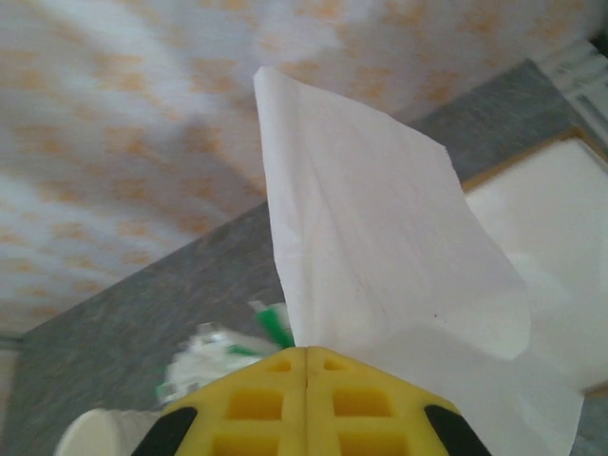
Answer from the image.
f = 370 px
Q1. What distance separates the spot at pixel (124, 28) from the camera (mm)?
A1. The spot at pixel (124, 28) sits about 351 mm away.

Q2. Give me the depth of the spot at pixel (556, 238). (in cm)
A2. I'd estimate 33.5 cm.

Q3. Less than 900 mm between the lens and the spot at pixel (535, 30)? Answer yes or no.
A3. Yes

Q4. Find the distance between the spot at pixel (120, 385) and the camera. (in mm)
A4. It's 616 mm away.

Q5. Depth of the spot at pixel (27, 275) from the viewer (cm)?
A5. It's 65.8 cm away.

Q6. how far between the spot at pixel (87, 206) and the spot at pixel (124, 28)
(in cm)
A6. My estimate is 29.2 cm.

